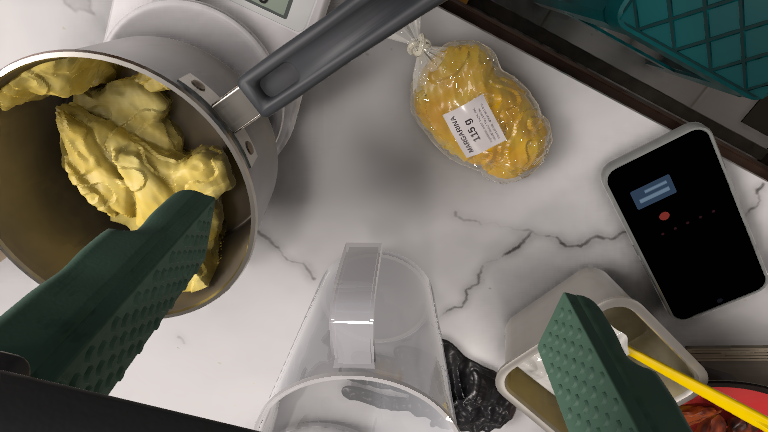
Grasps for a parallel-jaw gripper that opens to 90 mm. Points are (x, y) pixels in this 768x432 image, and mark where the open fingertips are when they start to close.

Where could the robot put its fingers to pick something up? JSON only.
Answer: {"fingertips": [[436, 158], [528, 71]]}

